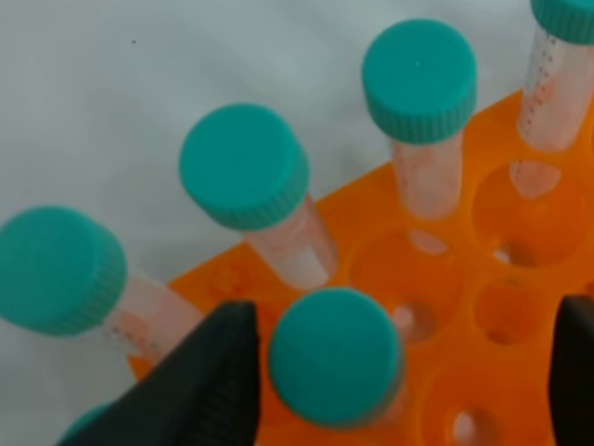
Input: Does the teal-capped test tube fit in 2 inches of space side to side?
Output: Yep.
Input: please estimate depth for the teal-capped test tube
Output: Around 4.1 inches.
